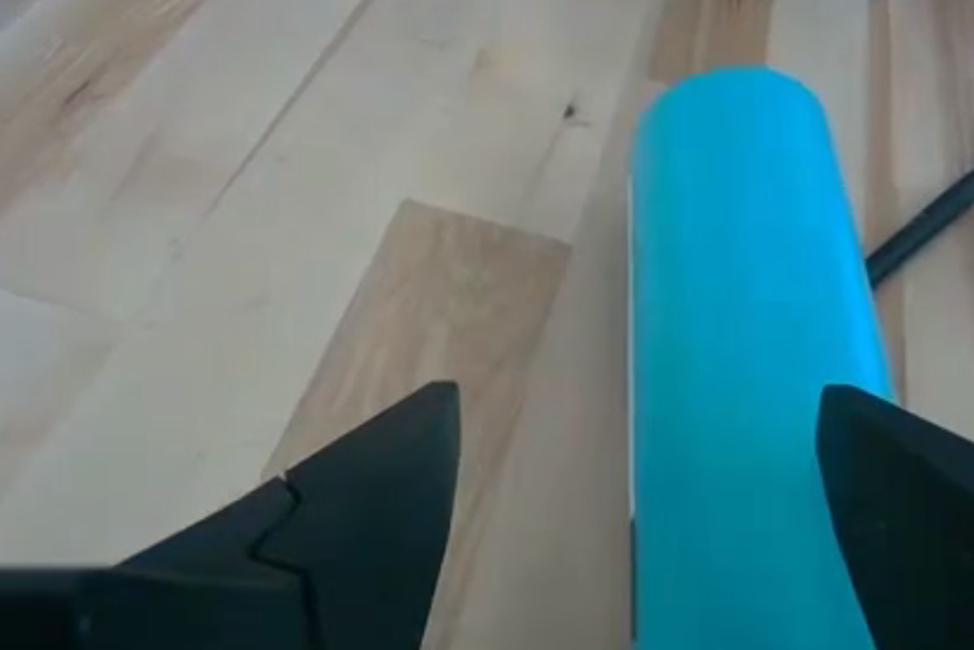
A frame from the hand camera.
<question>If the teal tube is ranked as more distant from the camera than the thin dark paintbrush, is that ranking wrong or correct?</question>
<answer>wrong</answer>
<question>Reading the image line by line, starting at the top like a page of text, which of the thin dark paintbrush or the teal tube comes earlier?</question>
<answer>the thin dark paintbrush</answer>
<question>Which side of the image centre is crowded by the teal tube, left or right?</question>
<answer>right</answer>
<question>If the camera had to face away from the teal tube, which way would it rotate, left or right?</question>
<answer>left</answer>
<question>In a depth map coloured red for near and blue for far, would the teal tube be redder than the thin dark paintbrush?</question>
<answer>yes</answer>
<question>For the longest reach from an image edge to the thin dark paintbrush, should the arm enter from the left or right edge?</question>
<answer>left</answer>
